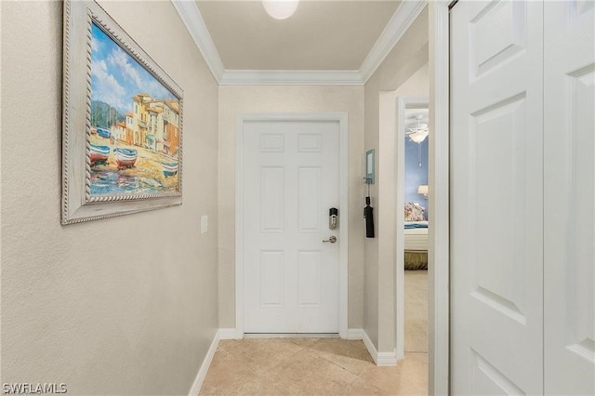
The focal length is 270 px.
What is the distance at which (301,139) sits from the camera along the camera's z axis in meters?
2.64

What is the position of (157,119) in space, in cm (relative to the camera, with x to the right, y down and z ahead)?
(-65, -36, 127)

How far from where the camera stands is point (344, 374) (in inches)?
82.8

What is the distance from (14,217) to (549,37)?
1.34 metres

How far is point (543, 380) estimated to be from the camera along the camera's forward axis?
2.33 feet

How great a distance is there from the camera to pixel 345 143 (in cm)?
258

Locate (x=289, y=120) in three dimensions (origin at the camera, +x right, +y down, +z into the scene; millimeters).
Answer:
(-75, -738, 2611)

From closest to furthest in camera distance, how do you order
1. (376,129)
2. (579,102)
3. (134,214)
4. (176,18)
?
1. (579,102)
2. (134,214)
3. (176,18)
4. (376,129)

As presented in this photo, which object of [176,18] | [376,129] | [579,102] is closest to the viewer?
[579,102]

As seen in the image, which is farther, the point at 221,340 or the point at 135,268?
the point at 221,340

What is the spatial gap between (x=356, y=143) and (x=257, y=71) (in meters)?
1.14

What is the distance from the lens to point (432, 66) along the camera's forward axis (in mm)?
1146

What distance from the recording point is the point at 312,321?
2.66 metres

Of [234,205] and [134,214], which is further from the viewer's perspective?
[234,205]

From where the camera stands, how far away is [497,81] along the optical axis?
2.78 ft

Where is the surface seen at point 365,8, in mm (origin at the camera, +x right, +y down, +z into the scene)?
(421, -1165, 1691)

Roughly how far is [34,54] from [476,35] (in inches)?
51.3

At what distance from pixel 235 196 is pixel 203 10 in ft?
4.76

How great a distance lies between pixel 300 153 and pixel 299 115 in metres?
0.35

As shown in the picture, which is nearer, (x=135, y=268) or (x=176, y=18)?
(x=135, y=268)

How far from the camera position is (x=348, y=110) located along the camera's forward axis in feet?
8.51

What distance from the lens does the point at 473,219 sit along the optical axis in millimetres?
968

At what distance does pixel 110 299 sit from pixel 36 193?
1.51 feet
